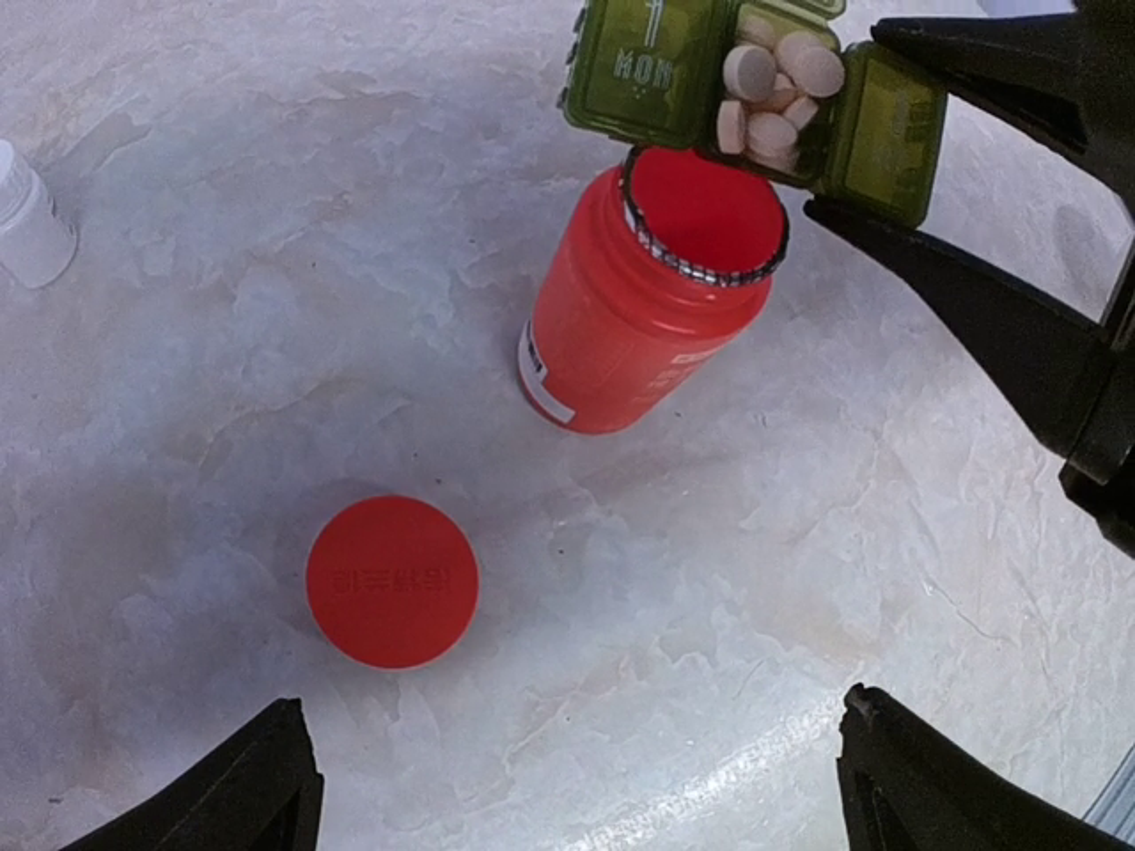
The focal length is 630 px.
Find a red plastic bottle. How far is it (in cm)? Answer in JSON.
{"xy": [676, 240], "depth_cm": 13.0}
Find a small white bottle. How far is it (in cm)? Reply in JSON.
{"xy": [38, 240], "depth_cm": 16.3}
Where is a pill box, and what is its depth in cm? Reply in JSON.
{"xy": [648, 57], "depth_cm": 11.0}
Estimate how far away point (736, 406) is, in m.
0.24
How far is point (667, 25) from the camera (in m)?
0.11
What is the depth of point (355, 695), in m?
0.18
